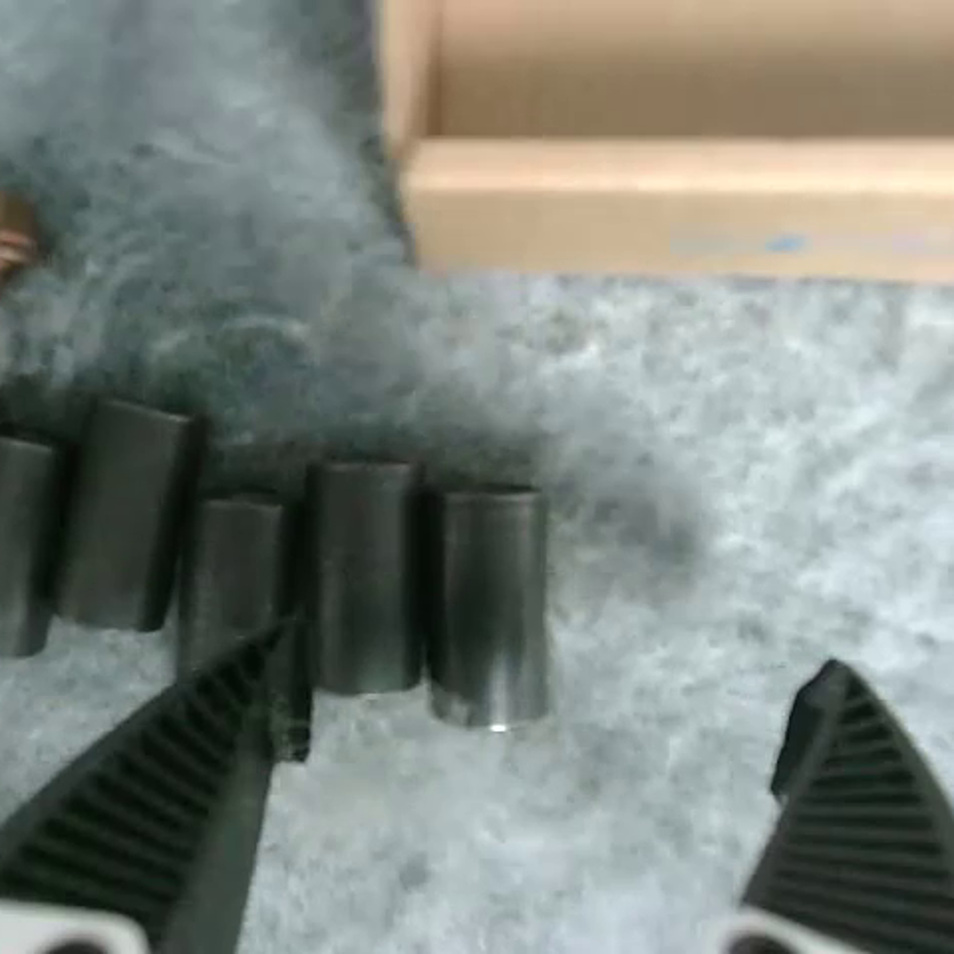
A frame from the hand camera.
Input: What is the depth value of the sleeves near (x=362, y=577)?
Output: 0.13 m
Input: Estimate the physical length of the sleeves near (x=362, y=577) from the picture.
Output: 0.03 m
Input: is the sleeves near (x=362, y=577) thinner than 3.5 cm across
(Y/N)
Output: Y
